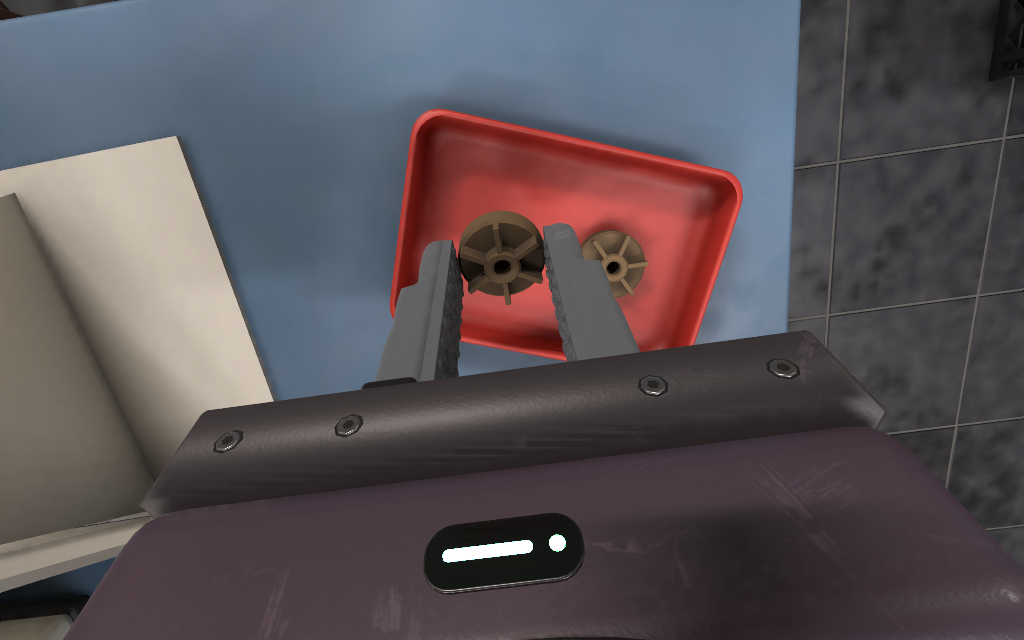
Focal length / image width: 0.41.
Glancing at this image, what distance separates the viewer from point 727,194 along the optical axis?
0.628ft

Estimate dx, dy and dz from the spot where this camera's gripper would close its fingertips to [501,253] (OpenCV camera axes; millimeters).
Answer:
(0, 0, -11)

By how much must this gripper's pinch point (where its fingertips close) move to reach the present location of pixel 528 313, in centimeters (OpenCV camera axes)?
(1.2, 2.0, 5.8)

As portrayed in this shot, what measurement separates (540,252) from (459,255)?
2.9 centimetres

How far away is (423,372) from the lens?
101 millimetres

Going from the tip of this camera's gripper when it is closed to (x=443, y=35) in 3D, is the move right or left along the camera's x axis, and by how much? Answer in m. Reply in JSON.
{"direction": "left", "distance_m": 0.025}

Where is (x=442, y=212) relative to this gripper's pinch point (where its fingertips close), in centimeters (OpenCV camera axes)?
(-2.9, -2.7, 4.4)

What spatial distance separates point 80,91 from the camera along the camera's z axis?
194 millimetres

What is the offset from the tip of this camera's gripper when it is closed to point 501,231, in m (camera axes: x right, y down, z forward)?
(0.000, -0.007, -0.009)

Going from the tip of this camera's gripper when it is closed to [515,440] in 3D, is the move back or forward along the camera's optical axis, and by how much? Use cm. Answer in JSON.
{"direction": "back", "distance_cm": 9.6}

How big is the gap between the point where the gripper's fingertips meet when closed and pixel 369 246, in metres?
0.084

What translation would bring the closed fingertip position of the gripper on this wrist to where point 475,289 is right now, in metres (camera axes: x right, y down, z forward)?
(-0.009, 0.012, -0.003)

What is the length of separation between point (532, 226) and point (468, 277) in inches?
1.18

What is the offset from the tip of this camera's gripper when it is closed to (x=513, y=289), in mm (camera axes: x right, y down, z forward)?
(4, 12, 5)

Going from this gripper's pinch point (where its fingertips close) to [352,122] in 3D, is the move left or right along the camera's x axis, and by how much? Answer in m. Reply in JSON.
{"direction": "left", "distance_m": 0.068}

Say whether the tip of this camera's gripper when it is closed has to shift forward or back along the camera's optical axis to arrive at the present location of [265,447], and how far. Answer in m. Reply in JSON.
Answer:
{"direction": "back", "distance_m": 0.090}

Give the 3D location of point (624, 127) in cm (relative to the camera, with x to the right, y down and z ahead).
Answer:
(5.1, -8.7, 19.9)

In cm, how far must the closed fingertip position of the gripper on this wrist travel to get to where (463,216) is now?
5.4

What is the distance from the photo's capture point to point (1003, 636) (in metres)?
0.042

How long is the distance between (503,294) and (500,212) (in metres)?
0.031
